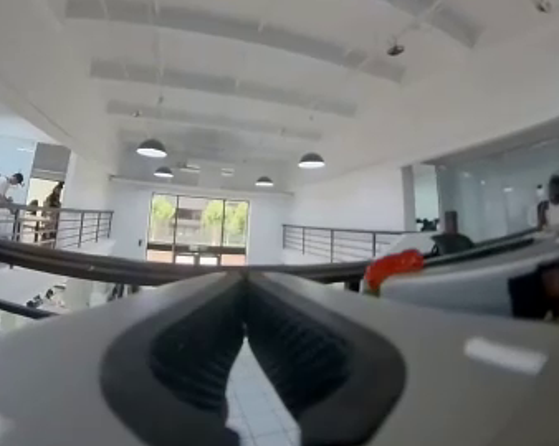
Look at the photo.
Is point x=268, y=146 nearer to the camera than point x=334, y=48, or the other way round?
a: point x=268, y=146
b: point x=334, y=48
b: point x=334, y=48
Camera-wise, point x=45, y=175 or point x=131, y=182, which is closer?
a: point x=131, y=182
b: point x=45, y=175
b: point x=45, y=175
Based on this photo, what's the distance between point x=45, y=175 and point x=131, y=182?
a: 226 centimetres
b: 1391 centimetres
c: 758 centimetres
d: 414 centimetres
a: 226 centimetres
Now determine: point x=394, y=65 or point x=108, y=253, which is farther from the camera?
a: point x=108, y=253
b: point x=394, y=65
a: point x=108, y=253
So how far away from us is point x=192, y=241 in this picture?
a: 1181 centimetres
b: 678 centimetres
b: 678 centimetres
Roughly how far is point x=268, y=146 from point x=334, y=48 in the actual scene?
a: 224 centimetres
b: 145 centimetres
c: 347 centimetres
c: 347 centimetres
